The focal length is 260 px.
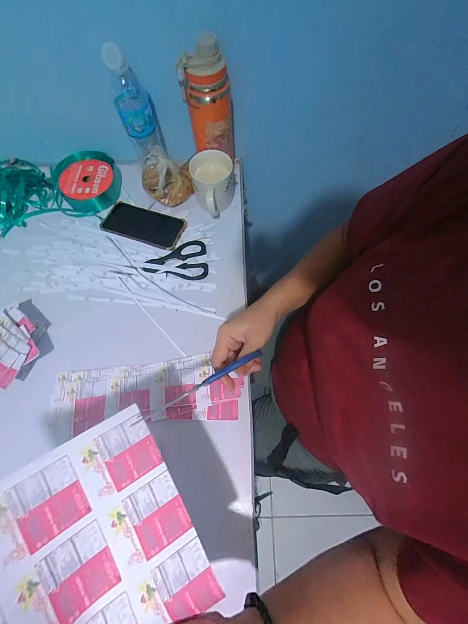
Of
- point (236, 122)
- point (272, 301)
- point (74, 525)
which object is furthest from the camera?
point (236, 122)

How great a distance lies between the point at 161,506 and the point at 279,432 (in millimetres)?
327

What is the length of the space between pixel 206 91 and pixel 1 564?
0.619 metres

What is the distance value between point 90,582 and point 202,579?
100 mm

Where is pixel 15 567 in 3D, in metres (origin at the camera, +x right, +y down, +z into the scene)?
(-0.180, 0.210, 0.215)

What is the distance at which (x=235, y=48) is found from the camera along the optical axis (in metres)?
0.410

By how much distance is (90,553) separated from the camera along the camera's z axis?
0.241 meters

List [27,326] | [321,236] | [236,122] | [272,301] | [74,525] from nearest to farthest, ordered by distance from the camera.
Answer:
[74,525]
[272,301]
[27,326]
[236,122]
[321,236]

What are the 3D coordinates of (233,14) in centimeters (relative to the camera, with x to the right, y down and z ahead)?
(-0.1, -38.6, 34.0)

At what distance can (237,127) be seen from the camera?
59.7 cm

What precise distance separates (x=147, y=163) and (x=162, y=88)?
0.447 ft

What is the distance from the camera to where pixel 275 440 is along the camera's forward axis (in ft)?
1.746

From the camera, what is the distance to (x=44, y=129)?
577mm

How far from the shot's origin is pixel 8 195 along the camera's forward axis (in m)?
0.574

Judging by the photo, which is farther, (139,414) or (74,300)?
(74,300)

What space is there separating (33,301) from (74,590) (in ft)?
1.491

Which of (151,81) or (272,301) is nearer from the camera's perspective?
(272,301)

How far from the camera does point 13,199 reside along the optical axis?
1.889 ft

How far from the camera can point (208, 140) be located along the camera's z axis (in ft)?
1.675

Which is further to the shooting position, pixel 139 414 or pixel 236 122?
pixel 236 122

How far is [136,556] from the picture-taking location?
0.247 metres

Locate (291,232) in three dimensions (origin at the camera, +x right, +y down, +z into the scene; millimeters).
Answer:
(201, -276, 906)

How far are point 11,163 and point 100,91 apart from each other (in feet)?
1.009
